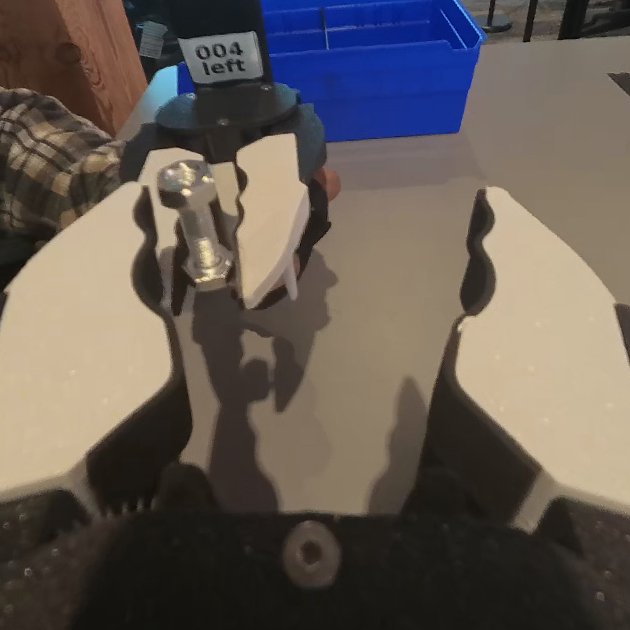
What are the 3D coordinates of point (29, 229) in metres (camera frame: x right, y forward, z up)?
(-0.239, 0.401, 0.076)

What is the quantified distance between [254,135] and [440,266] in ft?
0.639

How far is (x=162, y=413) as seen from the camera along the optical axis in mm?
73

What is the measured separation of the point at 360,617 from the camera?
5.2cm

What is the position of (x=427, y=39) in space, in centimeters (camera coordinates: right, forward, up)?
(14.5, 56.4, 35.6)

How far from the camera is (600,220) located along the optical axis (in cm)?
38.1

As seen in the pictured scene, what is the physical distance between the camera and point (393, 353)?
12.65 inches

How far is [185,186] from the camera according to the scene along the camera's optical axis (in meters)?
0.135

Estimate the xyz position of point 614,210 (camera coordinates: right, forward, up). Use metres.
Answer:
(0.245, 0.387, 0.090)

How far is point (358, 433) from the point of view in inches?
11.49

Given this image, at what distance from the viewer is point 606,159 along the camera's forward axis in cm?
43.2

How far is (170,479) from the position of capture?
0.216 feet

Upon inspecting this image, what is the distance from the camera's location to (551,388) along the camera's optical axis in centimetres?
7.5
